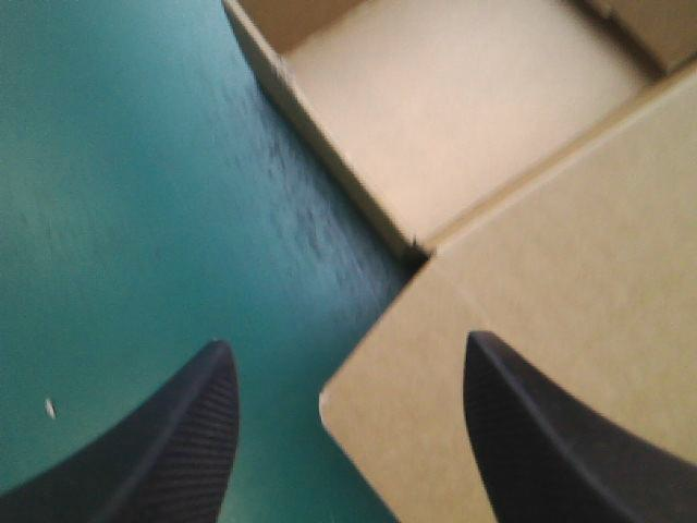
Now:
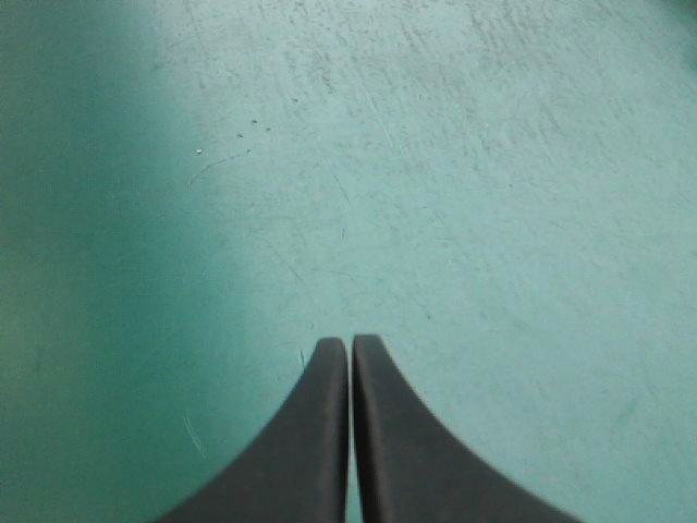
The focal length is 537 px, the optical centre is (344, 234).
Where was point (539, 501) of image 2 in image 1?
on the gripper
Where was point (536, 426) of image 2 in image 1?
out of view
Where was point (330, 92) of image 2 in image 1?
[319, 257]
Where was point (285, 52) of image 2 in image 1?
[270, 213]
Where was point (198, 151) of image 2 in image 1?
hidden
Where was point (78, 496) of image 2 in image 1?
out of view
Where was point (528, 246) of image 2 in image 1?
hidden
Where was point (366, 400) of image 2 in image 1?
on the gripper
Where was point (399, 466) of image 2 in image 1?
on the gripper
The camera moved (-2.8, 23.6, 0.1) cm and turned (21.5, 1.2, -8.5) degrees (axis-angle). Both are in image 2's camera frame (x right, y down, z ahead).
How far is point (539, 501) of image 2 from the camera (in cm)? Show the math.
Same point in image 1: it moves with the camera, so can't triangulate
Depth: about 6.1 cm
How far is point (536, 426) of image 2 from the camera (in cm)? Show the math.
Same point in image 1: out of view, so can't triangulate
Depth: about 23.4 cm
